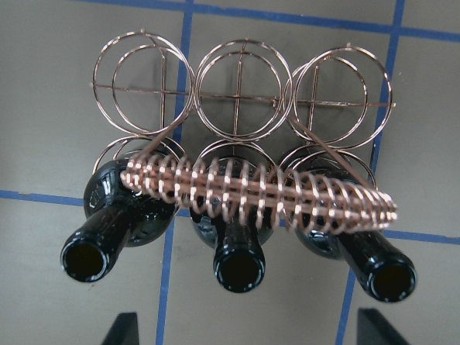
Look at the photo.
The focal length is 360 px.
### From the jaws, how far left or right is the bottle at (125, 217)?
The side offset from the fingertips to the bottle at (125, 217) works out to 70 mm to the left.

### quick one: wrist camera frame, up or down for the fingers to point at the bottle at (125, 217)
In the gripper's camera frame, the direction toward the bottle at (125, 217) is up.

